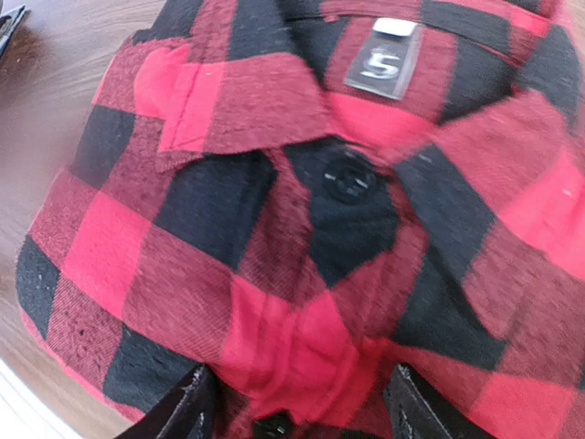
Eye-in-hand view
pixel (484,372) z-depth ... 7.1 centimeters
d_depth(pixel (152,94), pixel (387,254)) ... 2.5 centimeters
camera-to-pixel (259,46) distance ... 9.3 centimeters
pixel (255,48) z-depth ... 9.3 centimeters
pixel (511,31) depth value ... 8.1 centimeters
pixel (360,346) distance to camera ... 8.3 centimeters
